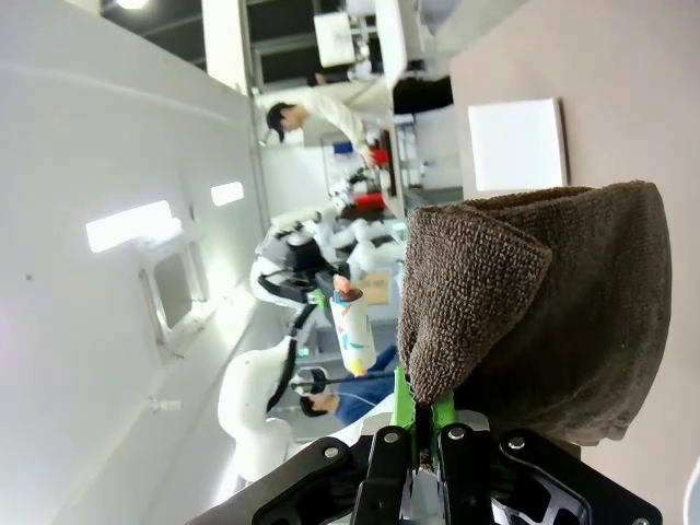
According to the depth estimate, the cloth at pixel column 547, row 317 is 4.5 inches from the camera.
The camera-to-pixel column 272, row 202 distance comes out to 212.1 inches.
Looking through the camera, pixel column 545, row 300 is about 4.4 inches away.
